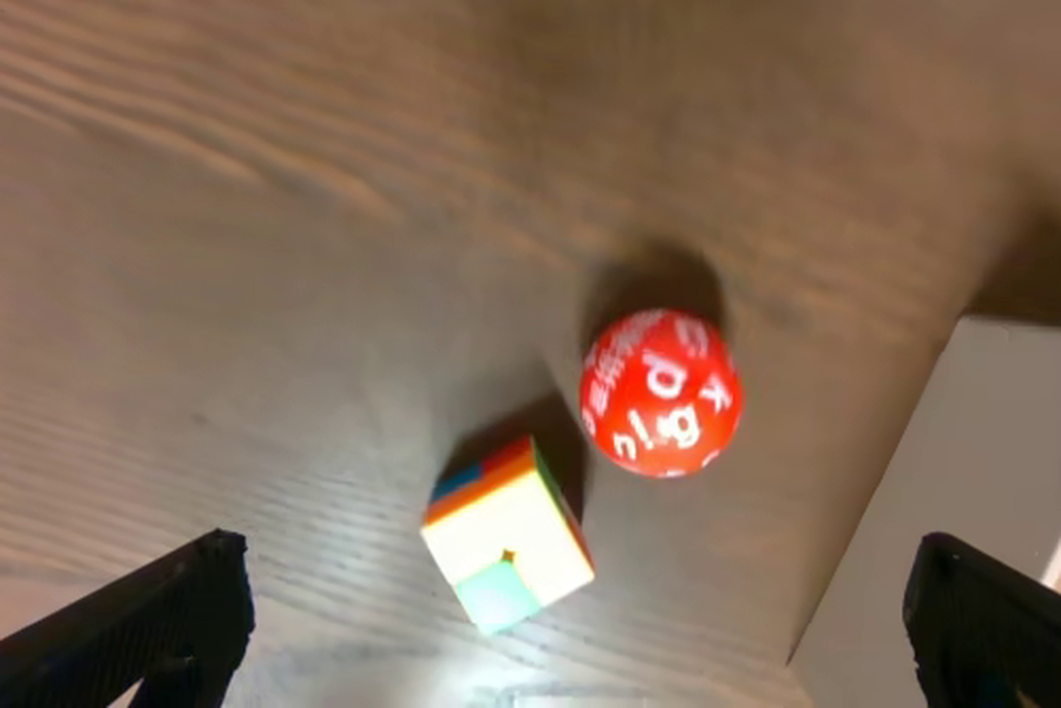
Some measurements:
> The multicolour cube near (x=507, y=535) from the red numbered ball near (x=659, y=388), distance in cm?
A straight line from the multicolour cube near (x=507, y=535) to the red numbered ball near (x=659, y=388) would be 7.9 cm long.
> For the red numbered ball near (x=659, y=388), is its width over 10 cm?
No.
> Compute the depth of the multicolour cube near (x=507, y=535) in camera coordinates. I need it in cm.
The multicolour cube near (x=507, y=535) lies at roughly 25.6 cm from the camera.
